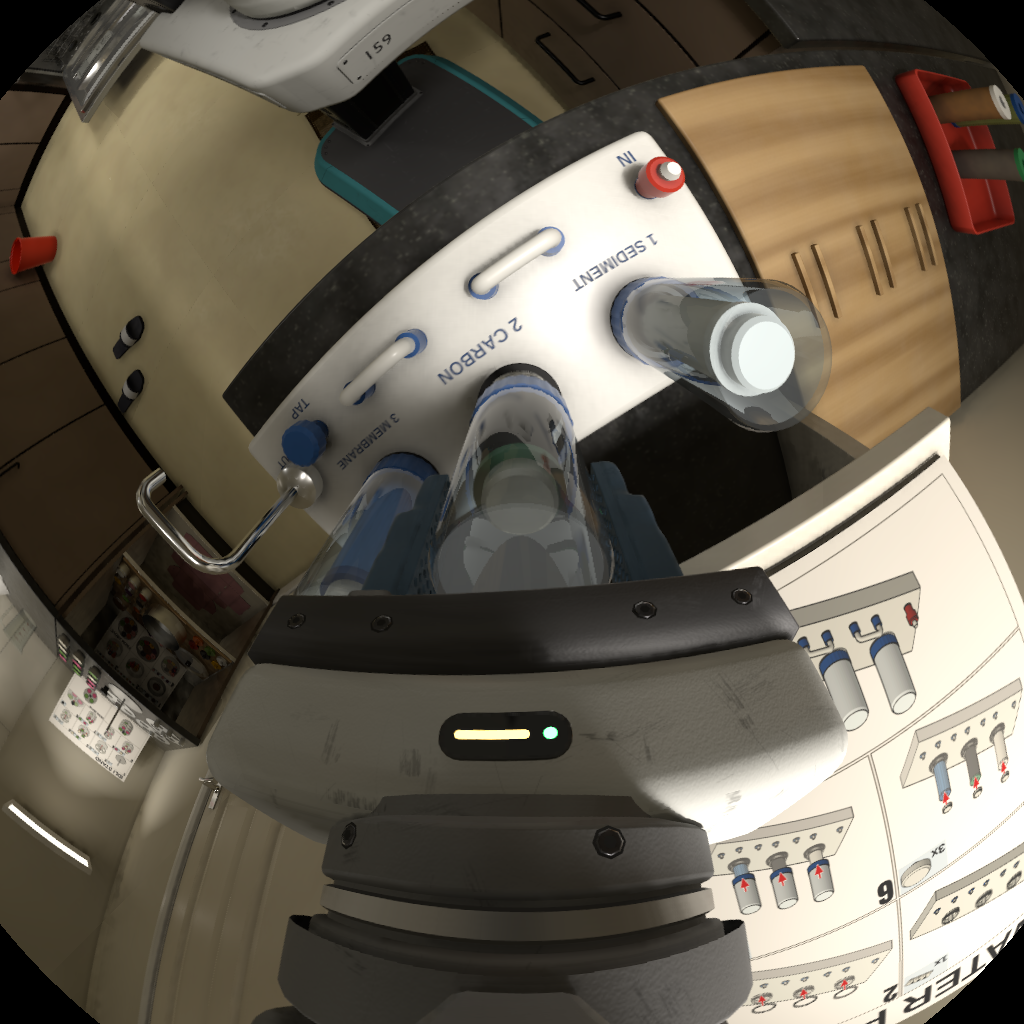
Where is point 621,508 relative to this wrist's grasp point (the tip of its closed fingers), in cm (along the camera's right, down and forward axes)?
(3.1, 0.8, -4.1)

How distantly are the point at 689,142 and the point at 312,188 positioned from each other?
117.6 centimetres

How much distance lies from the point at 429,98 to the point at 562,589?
1.033m

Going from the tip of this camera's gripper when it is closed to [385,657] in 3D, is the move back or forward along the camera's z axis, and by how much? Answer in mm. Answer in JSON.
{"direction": "back", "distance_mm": 98}

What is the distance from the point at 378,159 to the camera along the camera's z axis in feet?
1.939

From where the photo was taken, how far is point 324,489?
1.008ft

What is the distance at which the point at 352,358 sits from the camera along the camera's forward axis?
251 mm

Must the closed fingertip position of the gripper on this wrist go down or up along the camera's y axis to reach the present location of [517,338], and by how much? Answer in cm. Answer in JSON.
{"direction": "up", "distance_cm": 10.5}

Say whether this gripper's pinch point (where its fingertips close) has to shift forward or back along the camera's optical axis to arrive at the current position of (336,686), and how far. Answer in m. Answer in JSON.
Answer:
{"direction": "back", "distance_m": 0.105}

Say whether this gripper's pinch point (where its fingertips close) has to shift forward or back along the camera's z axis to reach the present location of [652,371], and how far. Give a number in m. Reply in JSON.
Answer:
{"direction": "forward", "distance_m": 0.090}

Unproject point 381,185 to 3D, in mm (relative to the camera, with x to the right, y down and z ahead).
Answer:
(-286, -715, 627)

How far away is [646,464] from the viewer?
341mm

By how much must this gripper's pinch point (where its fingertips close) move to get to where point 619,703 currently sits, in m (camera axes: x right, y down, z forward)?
(0.012, 0.038, -0.111)

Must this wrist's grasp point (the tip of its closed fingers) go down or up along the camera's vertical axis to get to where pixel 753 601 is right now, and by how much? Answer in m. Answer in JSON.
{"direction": "down", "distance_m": 0.027}

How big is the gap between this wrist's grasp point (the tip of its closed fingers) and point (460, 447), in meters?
0.136

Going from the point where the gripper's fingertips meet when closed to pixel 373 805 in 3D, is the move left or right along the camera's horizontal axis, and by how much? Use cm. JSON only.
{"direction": "left", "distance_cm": 2.3}

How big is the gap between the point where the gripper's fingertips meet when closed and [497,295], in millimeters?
147

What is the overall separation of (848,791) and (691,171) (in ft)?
1.300

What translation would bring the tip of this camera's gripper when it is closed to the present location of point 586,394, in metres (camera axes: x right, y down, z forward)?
(0.048, -0.072, 0.101)

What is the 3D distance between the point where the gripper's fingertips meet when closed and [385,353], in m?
0.125
